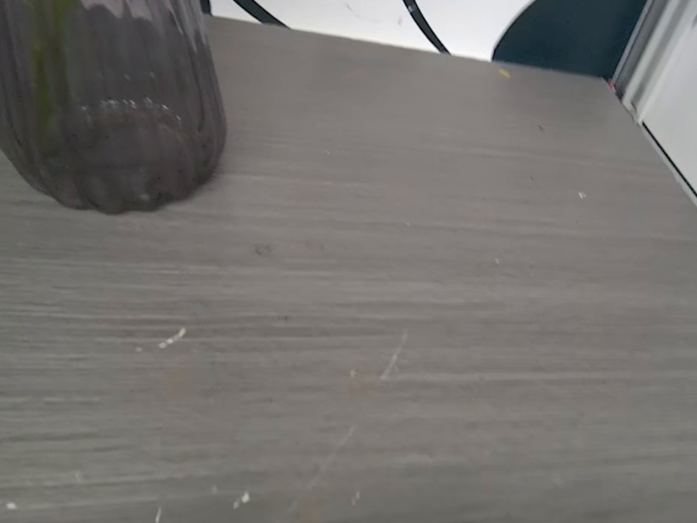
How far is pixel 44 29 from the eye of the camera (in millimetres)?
219

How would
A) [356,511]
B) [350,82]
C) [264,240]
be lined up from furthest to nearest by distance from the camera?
[350,82] → [264,240] → [356,511]

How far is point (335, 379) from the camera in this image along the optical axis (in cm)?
21.7

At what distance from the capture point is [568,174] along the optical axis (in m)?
0.356

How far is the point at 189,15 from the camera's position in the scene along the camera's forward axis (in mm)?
254

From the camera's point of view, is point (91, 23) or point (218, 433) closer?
point (218, 433)

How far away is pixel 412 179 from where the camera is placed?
328 millimetres

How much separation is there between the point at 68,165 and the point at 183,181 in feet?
0.163

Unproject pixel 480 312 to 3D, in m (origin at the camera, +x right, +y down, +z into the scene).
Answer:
(0.068, 0.025, 0.252)

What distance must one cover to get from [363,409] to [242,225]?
0.118m

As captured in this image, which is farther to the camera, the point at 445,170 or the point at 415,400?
the point at 445,170

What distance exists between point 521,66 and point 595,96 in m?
0.076

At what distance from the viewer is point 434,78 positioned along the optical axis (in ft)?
1.417

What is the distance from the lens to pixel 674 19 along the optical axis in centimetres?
45.3

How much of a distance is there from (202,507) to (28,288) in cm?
12.2

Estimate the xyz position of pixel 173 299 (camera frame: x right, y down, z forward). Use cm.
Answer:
(-7.5, 1.6, 24.0)

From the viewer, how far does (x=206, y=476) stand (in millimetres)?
186

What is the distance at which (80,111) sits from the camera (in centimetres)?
23.7

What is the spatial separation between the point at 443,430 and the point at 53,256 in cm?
18.7

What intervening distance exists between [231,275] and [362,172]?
11.4 cm

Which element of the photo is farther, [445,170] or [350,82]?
[350,82]

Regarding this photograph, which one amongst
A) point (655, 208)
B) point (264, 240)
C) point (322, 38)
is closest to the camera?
point (264, 240)

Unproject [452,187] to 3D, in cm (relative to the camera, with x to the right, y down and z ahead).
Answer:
(6.9, -4.5, 32.6)
